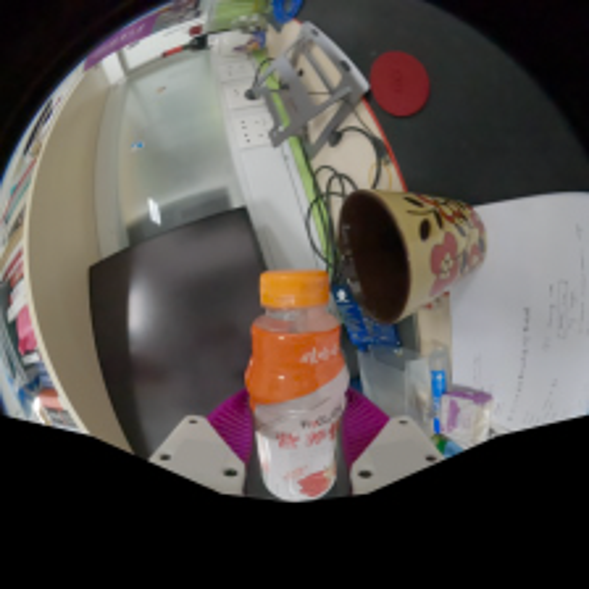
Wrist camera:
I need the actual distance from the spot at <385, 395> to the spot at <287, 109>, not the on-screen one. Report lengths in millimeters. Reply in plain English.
Straight line: 481 millimeters.

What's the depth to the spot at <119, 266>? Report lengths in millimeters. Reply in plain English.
The camera is 294 millimeters from the spot at <119, 266>.

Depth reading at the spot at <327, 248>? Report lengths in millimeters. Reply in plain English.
426 millimeters.

